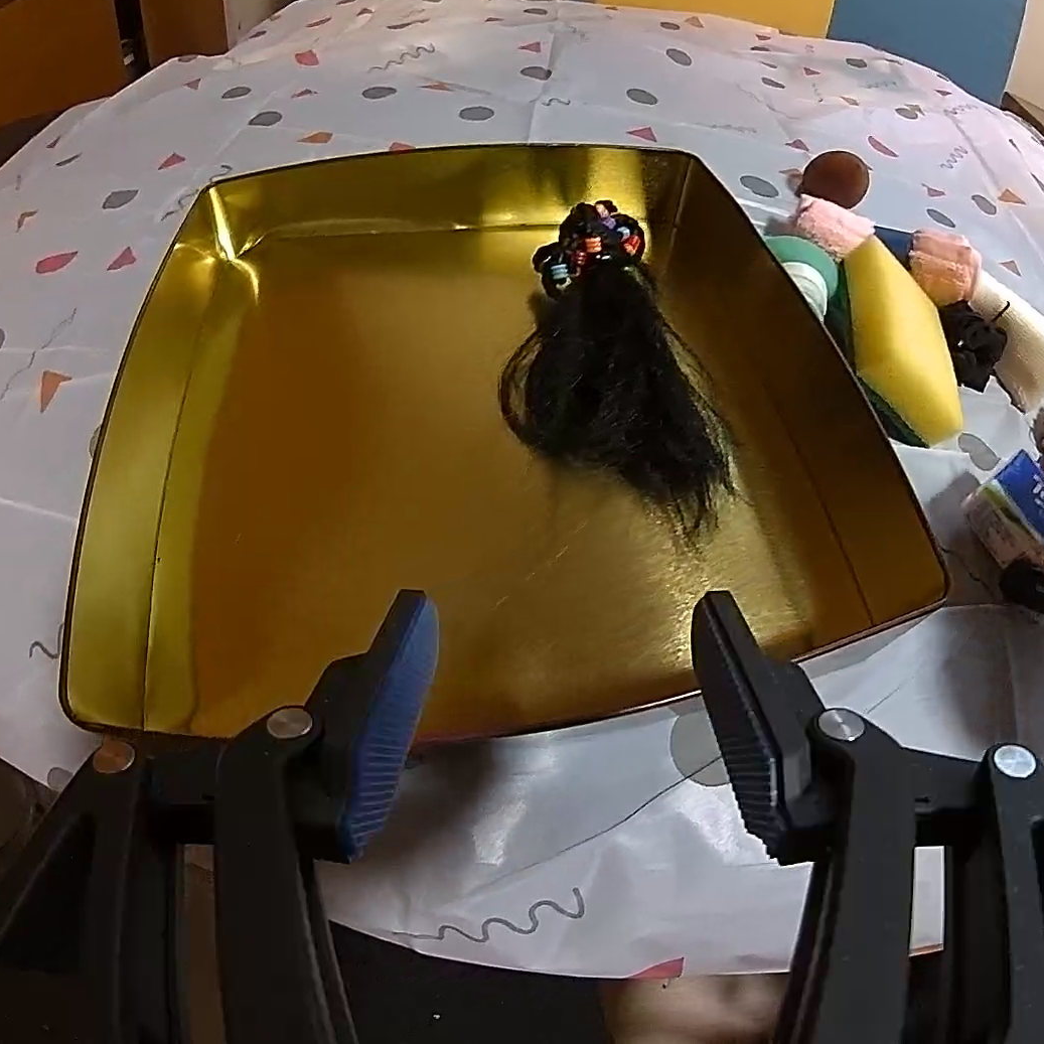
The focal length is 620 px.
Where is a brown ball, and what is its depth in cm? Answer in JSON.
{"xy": [837, 178], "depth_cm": 39.4}
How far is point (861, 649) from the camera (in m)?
0.18
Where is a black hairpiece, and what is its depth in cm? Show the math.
Location: (596, 387)
Opposite edges: (509, 425), (686, 349)
Span in pixels = √((686 − 509)² + (425 − 349)²) = 193 px
Real span ≈ 8.0 cm
Depth = focal length × real span ÷ span in pixels = 620 × 8.0 ÷ 193 = 25.7 cm
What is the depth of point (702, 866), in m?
0.16
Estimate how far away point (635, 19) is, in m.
0.76
